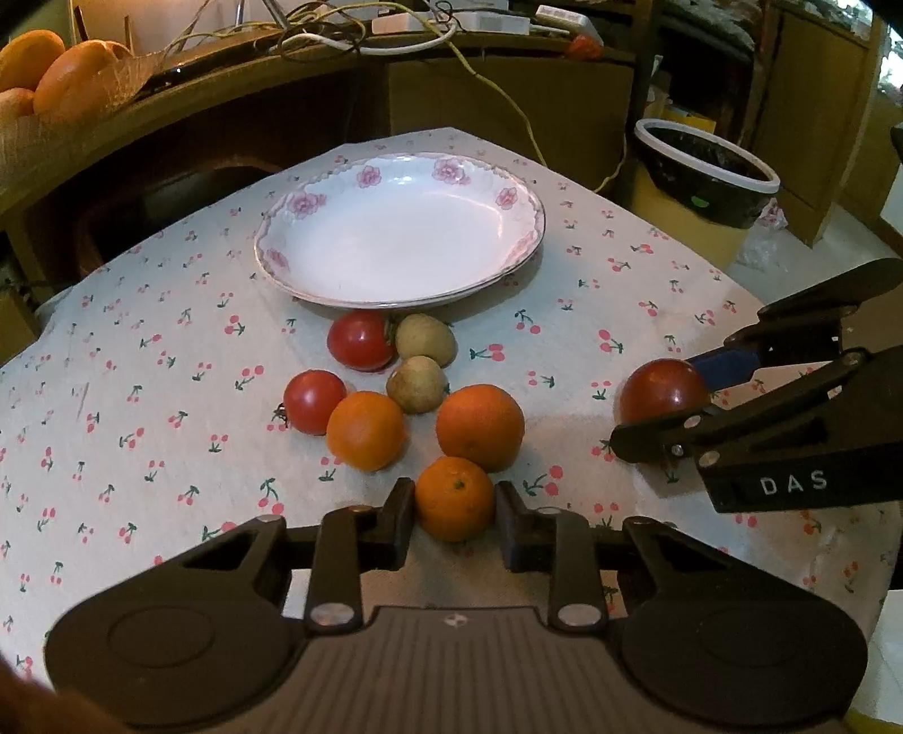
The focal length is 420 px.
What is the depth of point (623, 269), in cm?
26.0
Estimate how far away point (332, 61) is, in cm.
29.6
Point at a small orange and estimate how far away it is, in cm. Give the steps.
Location: (454, 497)
Opposite edges: (454, 457), (454, 542)
Apparent size = 542 - 457 = 85 px
Actual size ≈ 3.1 cm
Distance = focal length * actual size / apparent size = 420 * 3.1 / 85 = 15.3 cm
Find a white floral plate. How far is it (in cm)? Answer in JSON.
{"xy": [524, 225], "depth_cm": 24.6}
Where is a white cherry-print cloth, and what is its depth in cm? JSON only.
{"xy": [141, 395], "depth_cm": 19.7}
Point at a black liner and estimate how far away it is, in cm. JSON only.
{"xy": [702, 179], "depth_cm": 46.1}
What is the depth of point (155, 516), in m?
0.156
